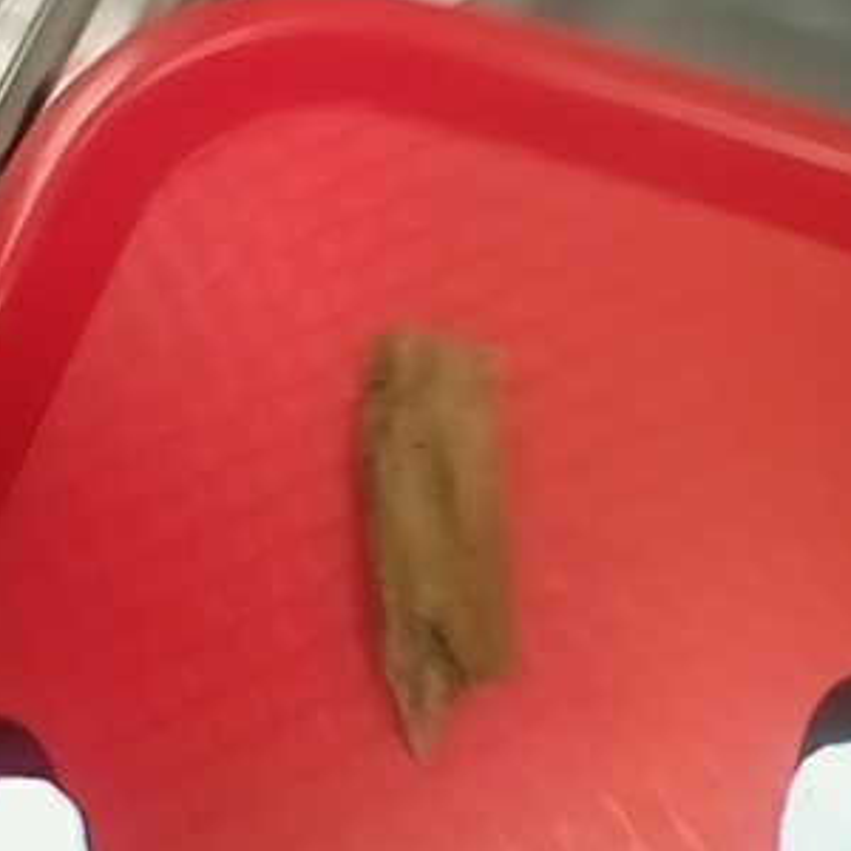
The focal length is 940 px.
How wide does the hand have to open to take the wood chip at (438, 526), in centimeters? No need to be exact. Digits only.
2
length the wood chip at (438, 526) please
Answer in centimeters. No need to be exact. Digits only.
6
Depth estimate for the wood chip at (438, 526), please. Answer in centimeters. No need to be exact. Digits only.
16
